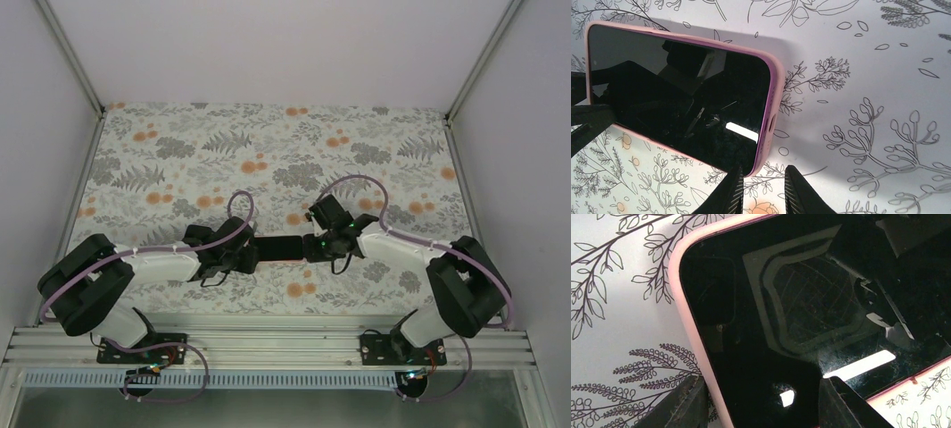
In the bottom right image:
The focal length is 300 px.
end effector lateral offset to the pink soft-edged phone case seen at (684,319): 2.4 cm left
